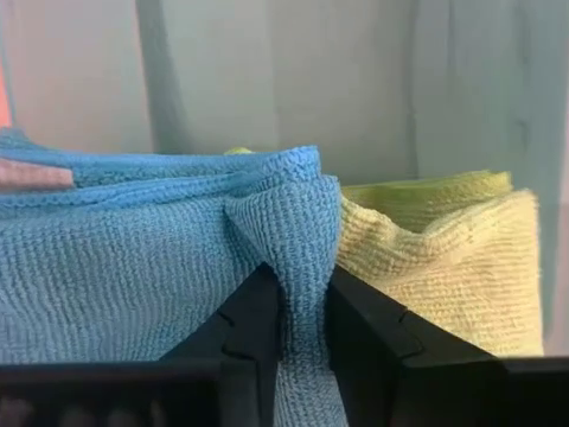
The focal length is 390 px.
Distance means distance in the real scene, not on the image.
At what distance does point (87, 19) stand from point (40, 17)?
0.079ft

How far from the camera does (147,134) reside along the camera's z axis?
0.573ft

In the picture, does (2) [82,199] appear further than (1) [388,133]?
No

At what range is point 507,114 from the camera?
150 mm

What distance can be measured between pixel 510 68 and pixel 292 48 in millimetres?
84

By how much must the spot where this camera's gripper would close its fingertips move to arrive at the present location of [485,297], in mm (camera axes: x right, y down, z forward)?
(52, 7, 4)

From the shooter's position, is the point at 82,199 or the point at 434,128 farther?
the point at 434,128

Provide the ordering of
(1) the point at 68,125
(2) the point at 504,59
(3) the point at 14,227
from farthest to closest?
1. (1) the point at 68,125
2. (2) the point at 504,59
3. (3) the point at 14,227

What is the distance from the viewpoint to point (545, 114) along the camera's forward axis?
0.148 meters

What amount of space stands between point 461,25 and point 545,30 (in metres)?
0.029

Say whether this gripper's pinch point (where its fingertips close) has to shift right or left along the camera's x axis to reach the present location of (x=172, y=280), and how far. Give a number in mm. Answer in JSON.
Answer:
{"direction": "left", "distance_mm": 36}

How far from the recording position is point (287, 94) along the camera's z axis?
16.2 cm

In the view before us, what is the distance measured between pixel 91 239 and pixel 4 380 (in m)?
0.069

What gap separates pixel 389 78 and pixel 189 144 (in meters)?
0.090

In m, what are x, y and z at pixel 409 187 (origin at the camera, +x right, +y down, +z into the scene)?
(0.045, -0.009, 0.141)

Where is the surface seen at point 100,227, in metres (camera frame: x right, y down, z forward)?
(-0.047, 0.003, 0.097)

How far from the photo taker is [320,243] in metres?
0.091

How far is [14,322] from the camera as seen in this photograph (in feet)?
0.322

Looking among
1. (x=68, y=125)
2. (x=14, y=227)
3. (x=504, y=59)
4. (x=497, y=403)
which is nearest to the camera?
(x=497, y=403)

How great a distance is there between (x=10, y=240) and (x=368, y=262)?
9.4 cm

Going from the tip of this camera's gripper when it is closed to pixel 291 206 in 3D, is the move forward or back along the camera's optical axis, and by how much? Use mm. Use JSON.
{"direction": "back", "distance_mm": 18}

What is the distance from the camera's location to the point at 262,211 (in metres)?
0.093

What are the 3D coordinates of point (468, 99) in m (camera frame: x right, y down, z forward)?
(0.072, -0.045, 0.152)

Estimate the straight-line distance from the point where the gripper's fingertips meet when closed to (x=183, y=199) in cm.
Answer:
4.2

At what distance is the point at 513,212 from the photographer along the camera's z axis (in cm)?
11.8

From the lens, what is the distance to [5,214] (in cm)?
10.4

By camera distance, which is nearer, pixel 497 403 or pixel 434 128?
pixel 497 403
